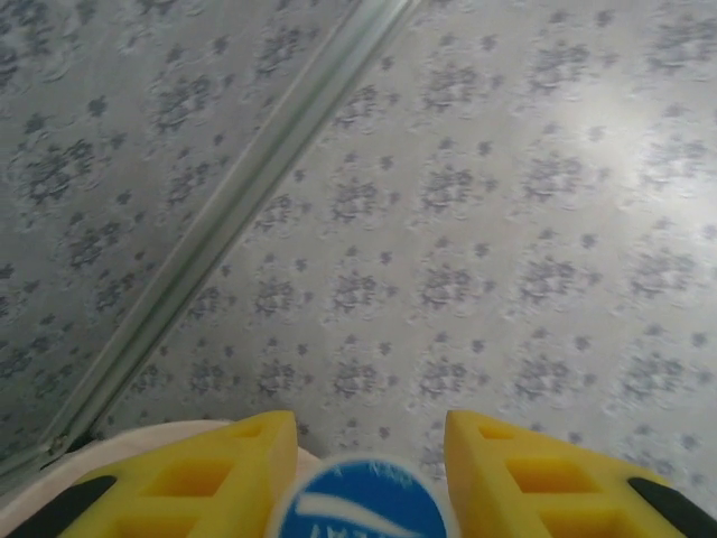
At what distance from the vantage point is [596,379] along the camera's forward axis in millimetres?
375

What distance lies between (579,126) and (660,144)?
2.42 inches

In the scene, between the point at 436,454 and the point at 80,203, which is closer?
the point at 80,203

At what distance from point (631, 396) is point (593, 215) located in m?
0.156

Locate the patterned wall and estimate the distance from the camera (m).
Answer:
(471, 202), 0.386 m

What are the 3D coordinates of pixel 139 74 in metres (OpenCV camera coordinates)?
(-0.129, -0.112, 0.250)

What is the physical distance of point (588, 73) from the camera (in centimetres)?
34.9

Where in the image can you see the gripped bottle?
(361, 503)

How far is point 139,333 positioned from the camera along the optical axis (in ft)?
1.553

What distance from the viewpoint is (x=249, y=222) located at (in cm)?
44.4

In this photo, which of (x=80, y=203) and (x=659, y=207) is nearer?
(x=80, y=203)

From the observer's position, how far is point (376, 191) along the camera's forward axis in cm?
40.8

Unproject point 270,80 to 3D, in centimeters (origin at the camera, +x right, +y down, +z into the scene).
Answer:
(-7.5, -15.1, 34.9)

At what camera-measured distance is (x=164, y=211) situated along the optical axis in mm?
371

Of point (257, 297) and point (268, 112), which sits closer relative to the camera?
point (268, 112)

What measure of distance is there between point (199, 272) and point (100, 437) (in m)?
0.272

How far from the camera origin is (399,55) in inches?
15.23

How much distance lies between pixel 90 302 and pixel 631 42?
49.6 cm

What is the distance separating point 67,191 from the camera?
27.3 centimetres
